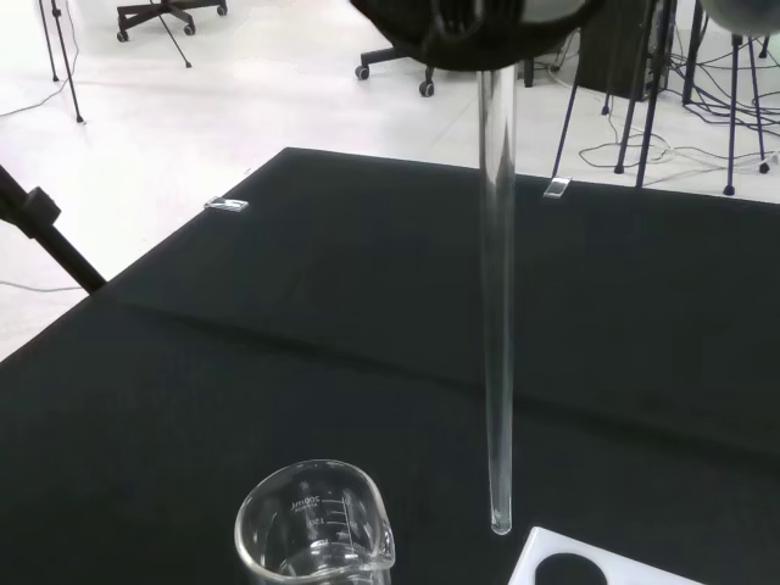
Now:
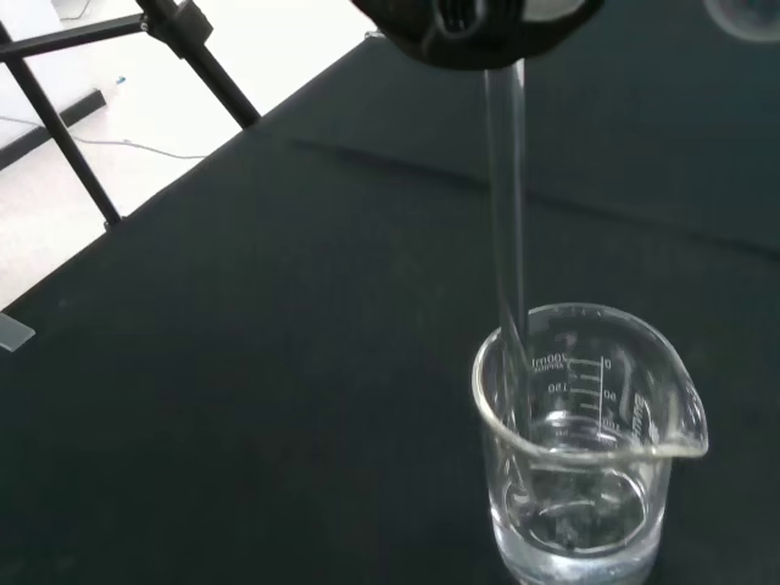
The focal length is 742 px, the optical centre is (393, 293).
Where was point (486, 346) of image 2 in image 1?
[248, 497]
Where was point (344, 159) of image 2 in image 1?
[176, 322]
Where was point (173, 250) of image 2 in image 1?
[16, 414]
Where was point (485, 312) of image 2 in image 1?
[285, 455]
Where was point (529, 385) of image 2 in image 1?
[285, 526]
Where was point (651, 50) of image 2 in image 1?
[432, 224]
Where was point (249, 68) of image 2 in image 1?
[114, 202]
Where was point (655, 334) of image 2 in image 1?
[364, 477]
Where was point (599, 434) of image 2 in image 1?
[348, 554]
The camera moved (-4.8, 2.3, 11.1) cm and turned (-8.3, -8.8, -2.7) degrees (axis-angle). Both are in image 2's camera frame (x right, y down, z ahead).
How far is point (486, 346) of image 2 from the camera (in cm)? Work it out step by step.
Same point in image 1: (248, 497)
Lens distortion: small
Corrected for the turn = (248, 497) rotated by (8.3, 8.8, 2.7) degrees = (360, 378)
Shift in x = 360 - 486 = -126 px
Pixels from centre = 360 - 393 = -33 px
Depth = (focal length * move right - pixels from centre * move ahead) / shift = (742 * (-4.8) - (-33) * 11.1) / (-126) = (-3561.6 - (-366.3)) / (-126) = -3195.3 / (-126) = 25.4 cm
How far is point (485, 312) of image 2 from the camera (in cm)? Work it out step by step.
Same point in image 1: (285, 455)
Lens distortion: small
Corrected for the turn = (285, 455) rotated by (8.3, 8.8, 2.7) degrees = (396, 341)
Shift in x = 396 - 485 = -89 px
Pixels from centre = 396 - 393 = 3 px
Depth = (focal length * move right - pixels from centre * move ahead) / shift = (742 * (-4.8) - 3 * 11.1) / (-89) = (-3561.6 - 33.3) / (-89) = -3594.9 / (-89) = 40.4 cm
